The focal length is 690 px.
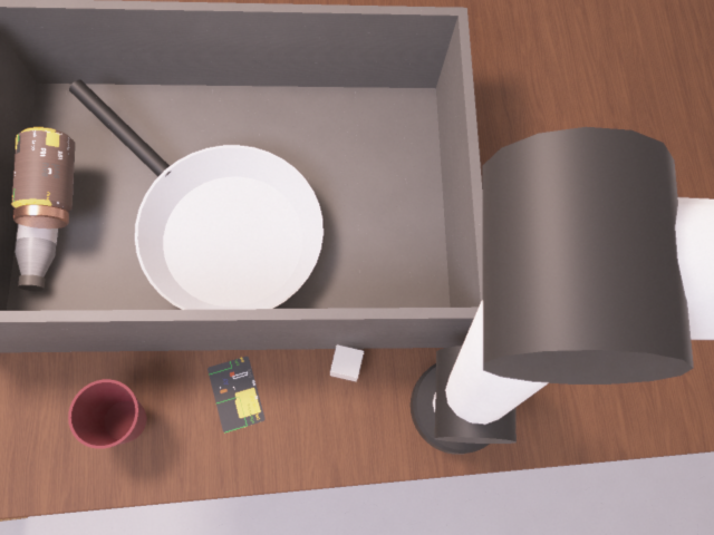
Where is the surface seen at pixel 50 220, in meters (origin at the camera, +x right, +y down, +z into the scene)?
(-0.372, -0.058, 0.839)

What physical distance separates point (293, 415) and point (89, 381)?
26.0cm

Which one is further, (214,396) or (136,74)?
(136,74)

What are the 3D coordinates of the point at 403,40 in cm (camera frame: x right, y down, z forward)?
(6.1, -29.9, 91.1)

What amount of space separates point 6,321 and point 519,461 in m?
0.62

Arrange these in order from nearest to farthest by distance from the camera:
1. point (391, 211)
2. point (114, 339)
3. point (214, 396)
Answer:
point (114, 339), point (214, 396), point (391, 211)

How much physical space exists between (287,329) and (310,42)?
389mm

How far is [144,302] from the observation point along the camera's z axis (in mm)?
901

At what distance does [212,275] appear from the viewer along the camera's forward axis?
0.91 meters

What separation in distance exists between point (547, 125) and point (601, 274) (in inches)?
31.24

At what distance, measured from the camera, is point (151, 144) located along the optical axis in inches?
38.16

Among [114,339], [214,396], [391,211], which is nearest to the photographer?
[114,339]

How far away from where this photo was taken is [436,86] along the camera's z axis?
101.6 centimetres

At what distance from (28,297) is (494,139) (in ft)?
2.21

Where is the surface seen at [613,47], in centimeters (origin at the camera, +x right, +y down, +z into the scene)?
(39.5, -34.0, 106.7)

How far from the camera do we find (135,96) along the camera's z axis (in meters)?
0.99

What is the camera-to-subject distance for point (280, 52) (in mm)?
931

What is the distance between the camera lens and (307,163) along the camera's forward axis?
0.97m

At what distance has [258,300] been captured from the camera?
907mm

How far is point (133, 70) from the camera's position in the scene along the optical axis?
96.3 cm

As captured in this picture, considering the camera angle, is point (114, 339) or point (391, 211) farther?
point (391, 211)

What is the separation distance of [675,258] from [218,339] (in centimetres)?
61.9

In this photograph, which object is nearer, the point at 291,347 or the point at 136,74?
the point at 291,347
